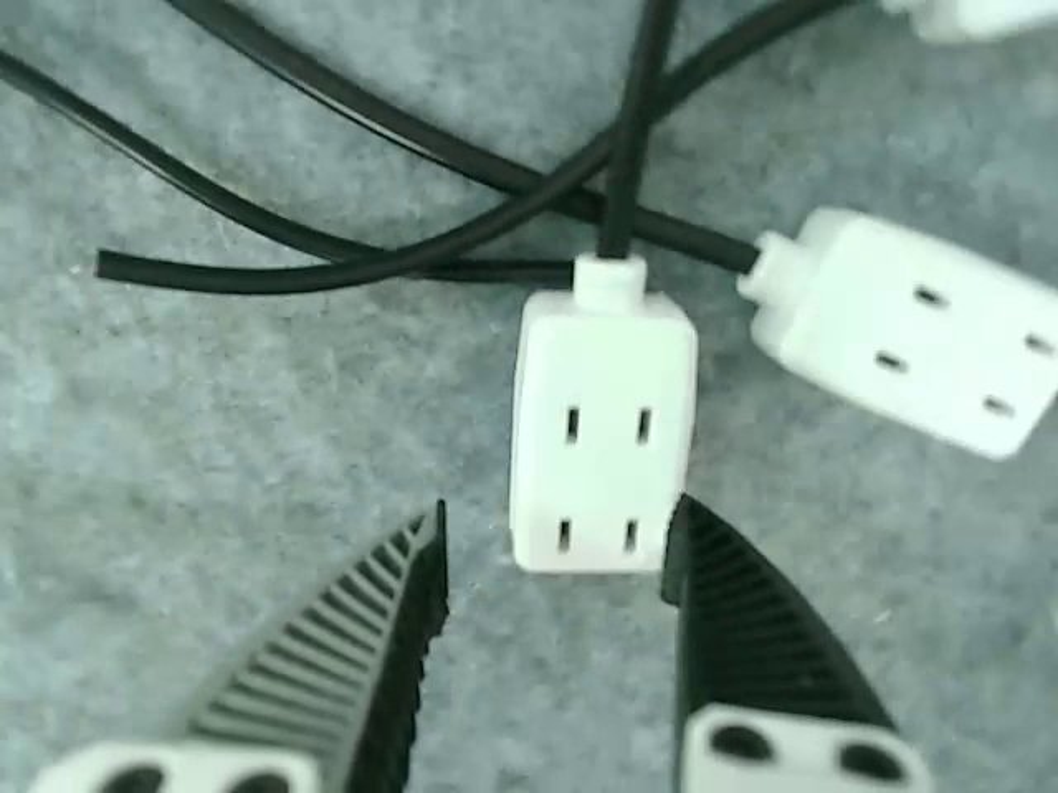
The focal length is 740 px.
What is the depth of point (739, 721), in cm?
8.0
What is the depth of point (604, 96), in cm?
12.8
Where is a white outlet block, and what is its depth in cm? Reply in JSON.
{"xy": [604, 430], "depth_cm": 12.7}
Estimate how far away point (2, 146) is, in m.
0.125
